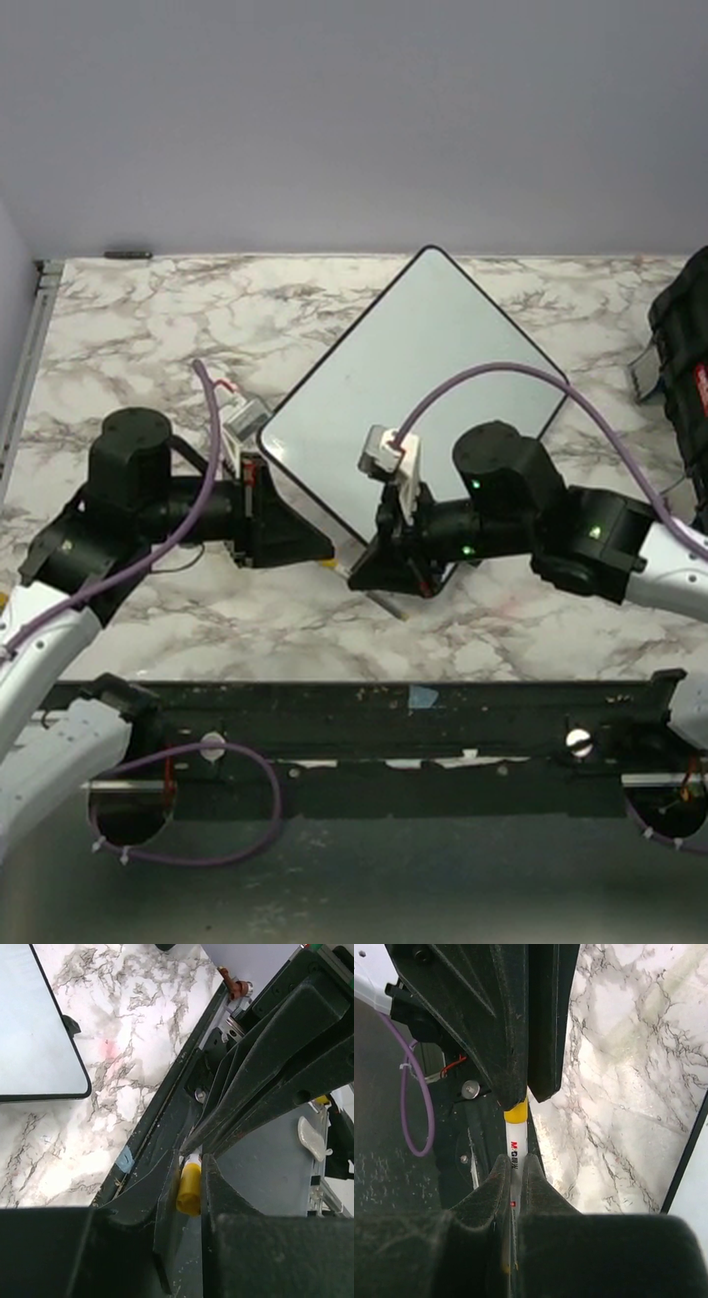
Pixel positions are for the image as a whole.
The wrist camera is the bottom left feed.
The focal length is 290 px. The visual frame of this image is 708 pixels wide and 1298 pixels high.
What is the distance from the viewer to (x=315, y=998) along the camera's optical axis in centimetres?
11.2

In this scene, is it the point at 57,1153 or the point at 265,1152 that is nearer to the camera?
the point at 57,1153

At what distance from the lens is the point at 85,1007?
0.422 metres

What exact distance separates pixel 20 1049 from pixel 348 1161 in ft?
3.796

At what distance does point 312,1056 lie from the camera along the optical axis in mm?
132

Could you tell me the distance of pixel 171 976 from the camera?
0.572 meters

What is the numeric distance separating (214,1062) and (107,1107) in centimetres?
24.1

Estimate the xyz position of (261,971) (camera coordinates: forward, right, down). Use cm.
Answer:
(70.7, 21.2, -37.4)

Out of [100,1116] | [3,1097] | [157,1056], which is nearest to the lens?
[3,1097]

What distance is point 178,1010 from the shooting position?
0.564m

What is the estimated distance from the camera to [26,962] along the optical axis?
1.081 feet

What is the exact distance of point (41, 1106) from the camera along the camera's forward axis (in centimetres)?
35.0

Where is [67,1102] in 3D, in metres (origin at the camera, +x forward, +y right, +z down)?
(0.373, -0.135, -0.023)

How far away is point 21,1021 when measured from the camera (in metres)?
0.282

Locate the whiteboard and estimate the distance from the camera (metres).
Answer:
(14,1018), 0.275 metres

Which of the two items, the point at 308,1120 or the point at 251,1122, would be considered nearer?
the point at 251,1122

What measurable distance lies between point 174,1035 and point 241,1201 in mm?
488

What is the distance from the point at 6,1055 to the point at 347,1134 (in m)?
1.099
